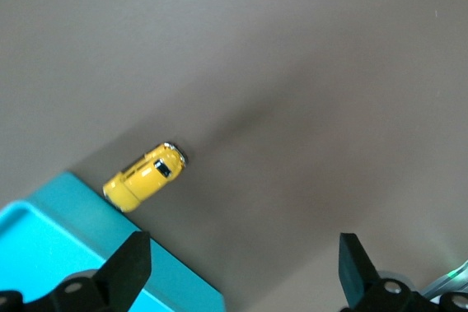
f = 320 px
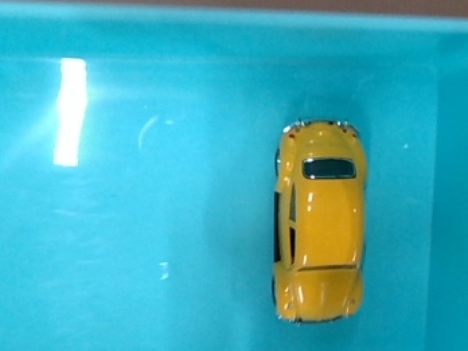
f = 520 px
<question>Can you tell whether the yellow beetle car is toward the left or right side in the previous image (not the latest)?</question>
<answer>left</answer>
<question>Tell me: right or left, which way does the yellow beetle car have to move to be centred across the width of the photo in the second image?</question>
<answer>left</answer>
